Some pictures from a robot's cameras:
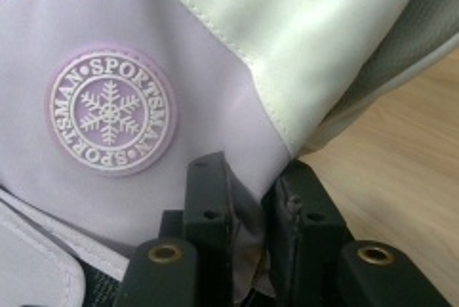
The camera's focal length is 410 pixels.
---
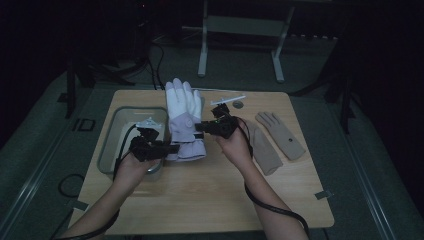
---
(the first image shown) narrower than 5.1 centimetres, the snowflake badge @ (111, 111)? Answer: Yes
